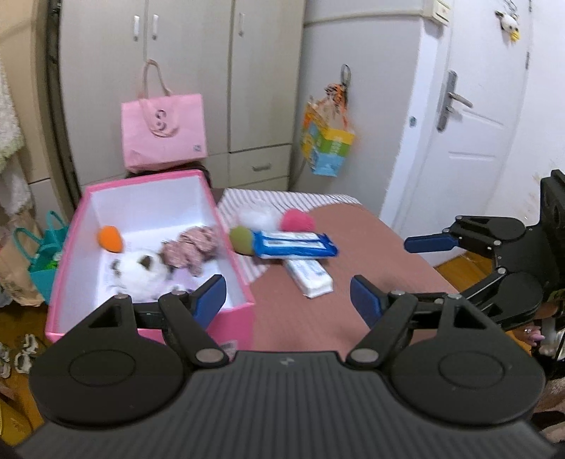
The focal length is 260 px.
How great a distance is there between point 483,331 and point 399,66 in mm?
844

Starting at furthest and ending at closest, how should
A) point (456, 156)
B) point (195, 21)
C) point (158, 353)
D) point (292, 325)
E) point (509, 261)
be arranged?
point (456, 156), point (195, 21), point (292, 325), point (509, 261), point (158, 353)

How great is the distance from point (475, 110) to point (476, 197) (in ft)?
1.790

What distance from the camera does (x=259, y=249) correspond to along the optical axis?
382mm

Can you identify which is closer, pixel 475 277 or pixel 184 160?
pixel 184 160

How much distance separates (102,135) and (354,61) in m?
1.005

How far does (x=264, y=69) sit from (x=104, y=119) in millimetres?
710

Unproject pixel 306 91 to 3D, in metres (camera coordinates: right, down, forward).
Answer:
(0.104, -0.609, 1.164)

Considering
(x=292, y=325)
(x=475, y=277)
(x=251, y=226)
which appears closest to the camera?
(x=292, y=325)

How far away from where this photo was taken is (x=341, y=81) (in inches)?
36.43

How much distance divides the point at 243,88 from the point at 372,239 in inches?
34.88

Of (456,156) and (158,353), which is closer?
(158,353)

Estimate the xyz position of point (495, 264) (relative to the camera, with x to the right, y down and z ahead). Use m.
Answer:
(0.172, 0.037, 0.162)

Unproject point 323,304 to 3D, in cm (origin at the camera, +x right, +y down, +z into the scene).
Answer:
(5.5, 12.2, 35.9)

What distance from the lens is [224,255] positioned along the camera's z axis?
0.310 metres

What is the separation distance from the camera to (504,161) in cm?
109.0

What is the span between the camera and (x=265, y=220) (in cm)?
45.5

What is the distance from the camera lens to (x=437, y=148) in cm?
82.1

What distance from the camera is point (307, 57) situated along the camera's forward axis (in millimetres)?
1092

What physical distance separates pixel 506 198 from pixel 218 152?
1611mm

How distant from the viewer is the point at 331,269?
1.380 feet

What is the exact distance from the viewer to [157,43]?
74.3 cm

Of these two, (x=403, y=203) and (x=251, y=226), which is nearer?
(x=251, y=226)
